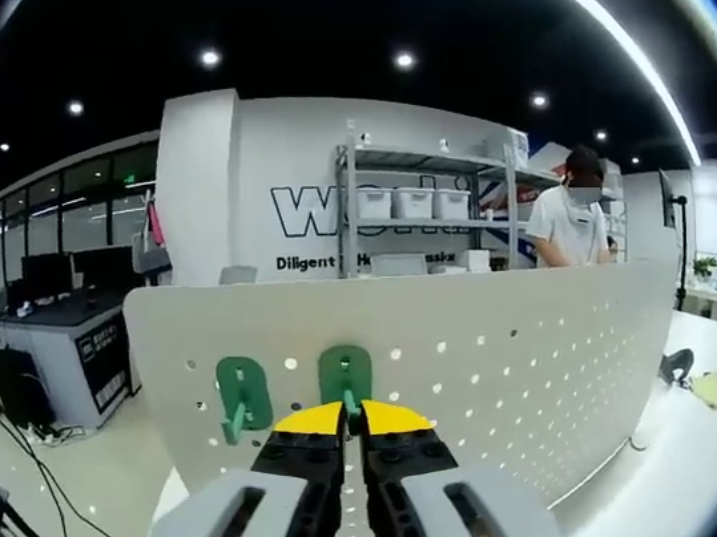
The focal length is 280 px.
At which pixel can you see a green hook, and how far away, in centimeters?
(345, 378), 12.7 centimeters

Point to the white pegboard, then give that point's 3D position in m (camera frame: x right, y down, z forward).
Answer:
[512, 358], at (0.099, 0.056, 0.153)

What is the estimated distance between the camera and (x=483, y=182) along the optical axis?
2791 mm

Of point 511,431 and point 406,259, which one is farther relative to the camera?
point 406,259

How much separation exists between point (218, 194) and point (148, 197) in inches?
25.21

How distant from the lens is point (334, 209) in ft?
8.279

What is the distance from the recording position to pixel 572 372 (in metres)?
0.173

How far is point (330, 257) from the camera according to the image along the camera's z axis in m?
2.565

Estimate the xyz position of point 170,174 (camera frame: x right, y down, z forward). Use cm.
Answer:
(-159.9, -81.4, 192.5)

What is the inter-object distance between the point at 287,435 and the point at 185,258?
2411 mm

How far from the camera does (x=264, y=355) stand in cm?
12.2

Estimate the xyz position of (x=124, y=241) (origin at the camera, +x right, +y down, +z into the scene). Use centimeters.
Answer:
(-270.3, -32.7, 241.3)

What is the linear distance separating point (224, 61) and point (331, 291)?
2.798m

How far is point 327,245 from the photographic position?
2548 millimetres

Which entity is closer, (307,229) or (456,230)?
(307,229)

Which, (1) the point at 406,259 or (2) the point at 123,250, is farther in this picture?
(2) the point at 123,250

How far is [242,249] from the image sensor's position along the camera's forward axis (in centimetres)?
237.8

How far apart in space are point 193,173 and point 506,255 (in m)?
3.169

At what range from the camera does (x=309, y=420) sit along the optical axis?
3.62 inches
